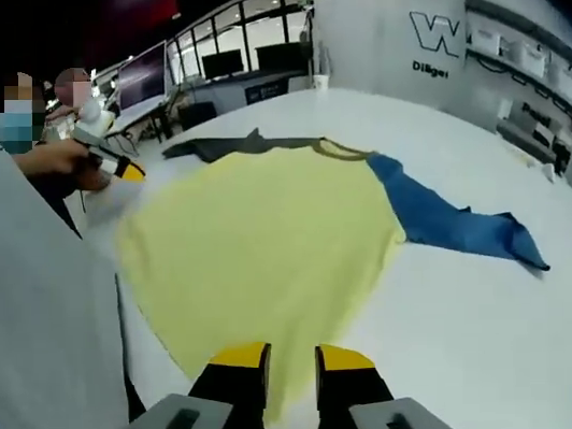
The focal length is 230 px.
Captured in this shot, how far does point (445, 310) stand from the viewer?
0.171 m

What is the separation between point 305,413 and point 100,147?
499mm

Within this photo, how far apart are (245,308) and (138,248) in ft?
0.664

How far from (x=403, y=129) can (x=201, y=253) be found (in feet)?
1.923

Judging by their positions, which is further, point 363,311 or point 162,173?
point 162,173

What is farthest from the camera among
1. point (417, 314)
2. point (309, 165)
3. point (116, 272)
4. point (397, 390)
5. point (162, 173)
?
point (162, 173)

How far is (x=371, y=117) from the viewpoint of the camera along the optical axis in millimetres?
625

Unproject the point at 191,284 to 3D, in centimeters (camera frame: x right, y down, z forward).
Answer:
(-10.5, 7.6, 22.9)

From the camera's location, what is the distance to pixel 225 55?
2435mm

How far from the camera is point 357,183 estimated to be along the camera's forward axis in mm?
338

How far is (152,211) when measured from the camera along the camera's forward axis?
35.4 cm

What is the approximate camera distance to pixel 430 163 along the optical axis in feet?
1.274

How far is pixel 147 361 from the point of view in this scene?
6.21 inches

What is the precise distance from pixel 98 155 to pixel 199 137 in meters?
0.365

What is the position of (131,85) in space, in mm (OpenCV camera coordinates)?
(-651, -583, 697)

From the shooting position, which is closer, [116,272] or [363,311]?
[363,311]

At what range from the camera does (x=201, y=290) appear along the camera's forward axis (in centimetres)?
22.1

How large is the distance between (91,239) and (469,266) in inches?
24.07

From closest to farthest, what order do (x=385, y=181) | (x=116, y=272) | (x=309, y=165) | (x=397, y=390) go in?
(x=397, y=390), (x=116, y=272), (x=385, y=181), (x=309, y=165)

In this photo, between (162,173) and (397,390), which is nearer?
(397,390)

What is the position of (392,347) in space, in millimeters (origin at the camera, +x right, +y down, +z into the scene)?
(93, 111, 155)

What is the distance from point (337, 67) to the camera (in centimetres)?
233.0

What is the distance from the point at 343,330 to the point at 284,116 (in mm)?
647
